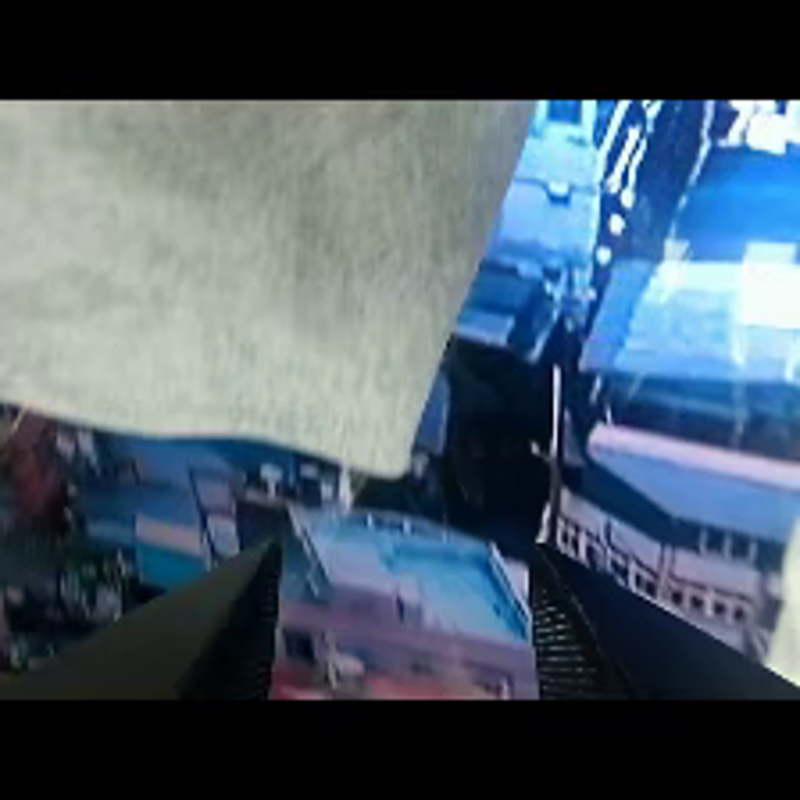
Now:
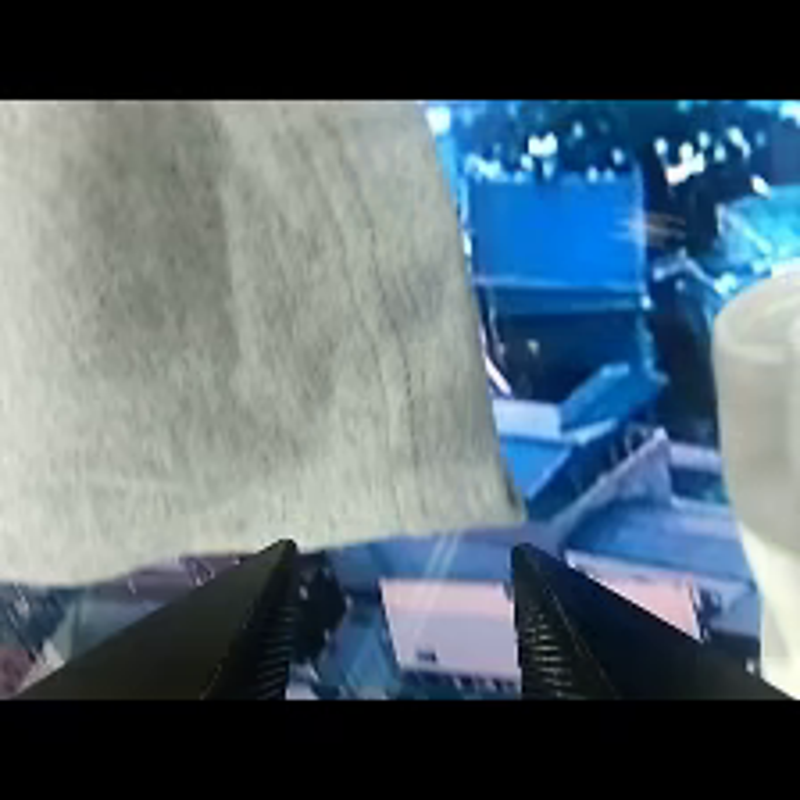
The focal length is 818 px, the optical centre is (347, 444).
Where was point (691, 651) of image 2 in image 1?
on the gripper
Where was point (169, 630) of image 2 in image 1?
on the gripper
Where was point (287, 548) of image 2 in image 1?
on the gripper
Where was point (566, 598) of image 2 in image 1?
on the gripper
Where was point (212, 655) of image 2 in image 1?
on the gripper
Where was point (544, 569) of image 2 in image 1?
on the gripper
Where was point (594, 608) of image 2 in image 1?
on the gripper
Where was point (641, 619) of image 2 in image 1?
on the gripper
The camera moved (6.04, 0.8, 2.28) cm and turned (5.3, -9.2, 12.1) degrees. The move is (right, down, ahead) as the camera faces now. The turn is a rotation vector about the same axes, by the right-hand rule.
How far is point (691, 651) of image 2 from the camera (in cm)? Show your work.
In image 1: it moves with the camera, so can't triangulate
Depth by eye ≈ 11.4 cm
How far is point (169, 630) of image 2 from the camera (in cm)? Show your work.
In image 1: it moves with the camera, so can't triangulate
Depth by eye ≈ 11.9 cm
